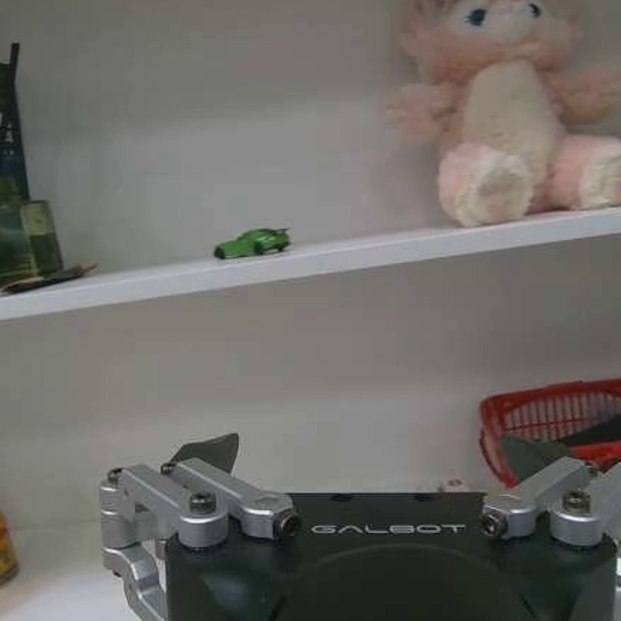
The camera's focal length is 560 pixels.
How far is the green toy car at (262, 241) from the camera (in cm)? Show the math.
Real size ≈ 7.4 cm
Edge pixels: (217, 247), (289, 238)
Apparent size = √((289 − 217)² + (247 − 238)²) = 73 px
Distance = focal length × real size ÷ apparent size = 560 × 7.4 ÷ 73 = 56.8 cm
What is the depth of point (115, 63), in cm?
66.6
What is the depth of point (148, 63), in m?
0.67
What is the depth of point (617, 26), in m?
0.64
